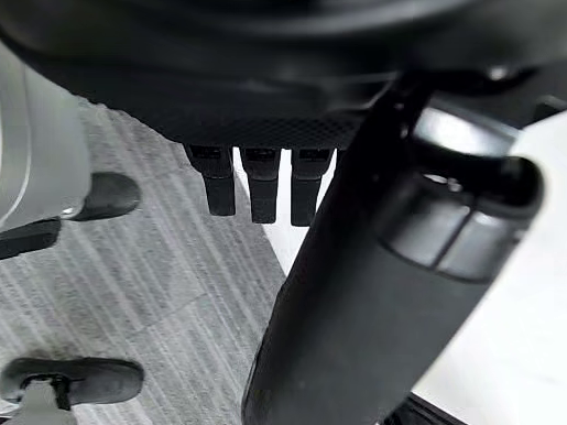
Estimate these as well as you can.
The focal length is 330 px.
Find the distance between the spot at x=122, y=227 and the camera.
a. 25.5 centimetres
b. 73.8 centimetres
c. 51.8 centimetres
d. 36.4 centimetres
c.
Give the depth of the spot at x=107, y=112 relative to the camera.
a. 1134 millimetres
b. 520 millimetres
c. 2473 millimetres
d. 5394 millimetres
b.
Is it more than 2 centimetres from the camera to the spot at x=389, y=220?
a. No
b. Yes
b.
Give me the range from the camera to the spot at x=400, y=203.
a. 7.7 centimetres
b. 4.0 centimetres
b.
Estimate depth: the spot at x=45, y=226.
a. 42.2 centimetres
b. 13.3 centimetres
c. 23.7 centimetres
c.
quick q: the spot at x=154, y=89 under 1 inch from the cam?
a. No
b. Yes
a.
